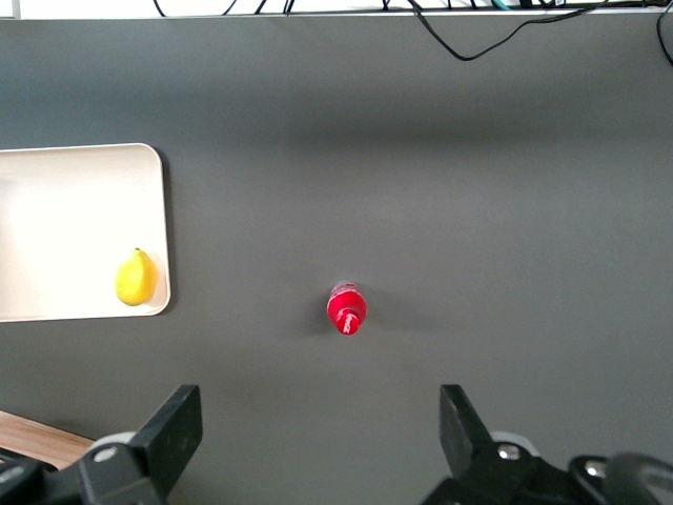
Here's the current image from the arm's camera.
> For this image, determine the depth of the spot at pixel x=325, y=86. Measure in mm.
622 mm.
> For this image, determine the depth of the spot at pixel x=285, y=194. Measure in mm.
628 mm.
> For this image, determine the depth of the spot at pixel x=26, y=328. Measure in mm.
638 mm.
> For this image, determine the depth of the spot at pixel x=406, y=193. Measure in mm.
628 mm.
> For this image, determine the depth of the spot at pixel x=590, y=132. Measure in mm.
625 mm.
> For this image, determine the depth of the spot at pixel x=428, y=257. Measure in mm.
632 mm.
